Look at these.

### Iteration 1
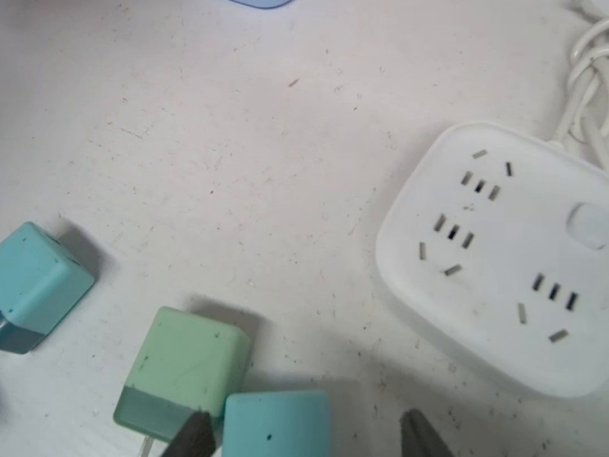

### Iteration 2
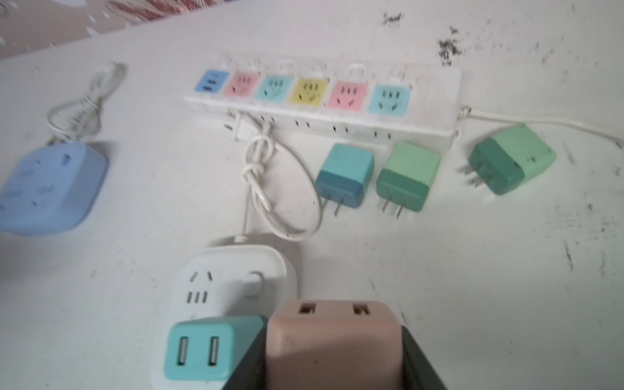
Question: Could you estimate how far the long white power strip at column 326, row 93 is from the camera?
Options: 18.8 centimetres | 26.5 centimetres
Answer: 26.5 centimetres

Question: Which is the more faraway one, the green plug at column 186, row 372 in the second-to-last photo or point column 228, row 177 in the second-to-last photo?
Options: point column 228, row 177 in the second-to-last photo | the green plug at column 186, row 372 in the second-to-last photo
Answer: point column 228, row 177 in the second-to-last photo

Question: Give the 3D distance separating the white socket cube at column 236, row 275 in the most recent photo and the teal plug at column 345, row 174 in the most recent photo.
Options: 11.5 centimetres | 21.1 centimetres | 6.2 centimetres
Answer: 11.5 centimetres

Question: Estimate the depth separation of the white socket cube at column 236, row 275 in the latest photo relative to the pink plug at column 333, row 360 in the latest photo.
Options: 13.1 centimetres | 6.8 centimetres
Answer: 13.1 centimetres

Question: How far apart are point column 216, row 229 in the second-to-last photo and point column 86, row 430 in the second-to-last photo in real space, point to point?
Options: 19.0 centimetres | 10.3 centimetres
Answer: 10.3 centimetres

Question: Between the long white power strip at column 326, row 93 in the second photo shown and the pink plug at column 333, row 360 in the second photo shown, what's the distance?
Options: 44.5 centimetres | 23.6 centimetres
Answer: 23.6 centimetres

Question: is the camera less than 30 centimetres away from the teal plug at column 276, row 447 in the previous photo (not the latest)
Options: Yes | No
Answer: Yes

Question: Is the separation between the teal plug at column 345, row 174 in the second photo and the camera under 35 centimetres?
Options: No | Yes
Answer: Yes

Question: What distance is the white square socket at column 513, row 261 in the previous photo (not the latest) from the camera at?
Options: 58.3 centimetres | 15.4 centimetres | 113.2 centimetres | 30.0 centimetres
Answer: 15.4 centimetres

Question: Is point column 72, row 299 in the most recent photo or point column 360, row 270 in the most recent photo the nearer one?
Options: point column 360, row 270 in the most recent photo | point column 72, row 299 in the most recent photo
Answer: point column 360, row 270 in the most recent photo

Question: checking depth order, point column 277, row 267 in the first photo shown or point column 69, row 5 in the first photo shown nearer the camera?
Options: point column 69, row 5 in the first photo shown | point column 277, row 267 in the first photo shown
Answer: point column 277, row 267 in the first photo shown

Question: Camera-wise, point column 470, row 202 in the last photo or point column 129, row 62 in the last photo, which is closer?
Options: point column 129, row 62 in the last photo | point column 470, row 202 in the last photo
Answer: point column 470, row 202 in the last photo

